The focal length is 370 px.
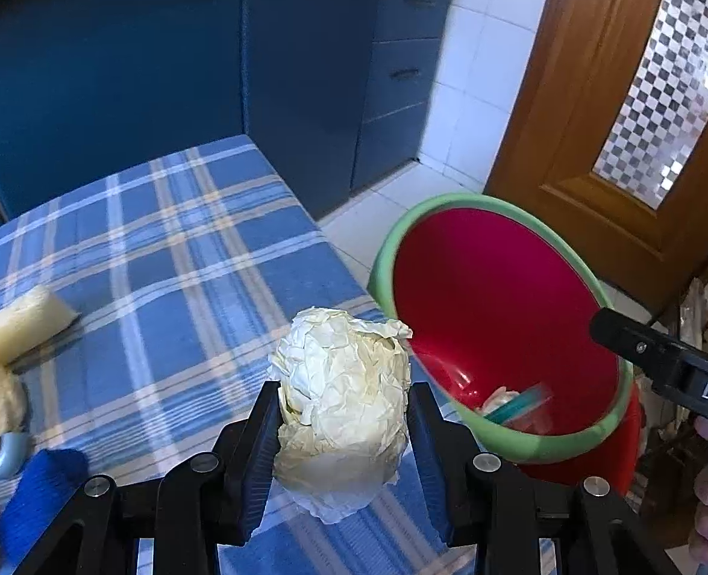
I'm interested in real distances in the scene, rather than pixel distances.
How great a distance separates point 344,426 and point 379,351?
0.079 feet

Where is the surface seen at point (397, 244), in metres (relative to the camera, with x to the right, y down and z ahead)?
(0.033, -0.033, 0.282)

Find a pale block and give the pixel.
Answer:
[18, 327]

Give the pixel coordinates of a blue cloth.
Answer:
(38, 492)

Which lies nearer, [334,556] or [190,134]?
[334,556]

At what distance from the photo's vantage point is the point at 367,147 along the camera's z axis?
3.452 ft

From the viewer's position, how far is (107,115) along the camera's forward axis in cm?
41.7

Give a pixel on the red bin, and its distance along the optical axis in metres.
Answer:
[503,330], 0.437 metres

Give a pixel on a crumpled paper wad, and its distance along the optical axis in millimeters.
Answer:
[341,402], 95 millimeters

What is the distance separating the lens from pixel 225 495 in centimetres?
6.6

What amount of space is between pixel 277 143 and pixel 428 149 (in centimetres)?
75.0

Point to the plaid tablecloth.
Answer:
(166, 270)

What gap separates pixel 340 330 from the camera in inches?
4.31

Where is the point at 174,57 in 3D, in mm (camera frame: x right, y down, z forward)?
(-275, -358, 445)

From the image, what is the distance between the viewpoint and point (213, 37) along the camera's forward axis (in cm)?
47.3

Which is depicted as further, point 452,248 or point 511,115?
point 511,115

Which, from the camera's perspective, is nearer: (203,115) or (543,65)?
(203,115)

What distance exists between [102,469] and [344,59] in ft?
2.870

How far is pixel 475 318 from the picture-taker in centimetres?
45.1

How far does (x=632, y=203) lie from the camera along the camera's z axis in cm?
85.5

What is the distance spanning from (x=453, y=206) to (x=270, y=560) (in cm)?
31.3

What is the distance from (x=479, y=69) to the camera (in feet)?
3.292
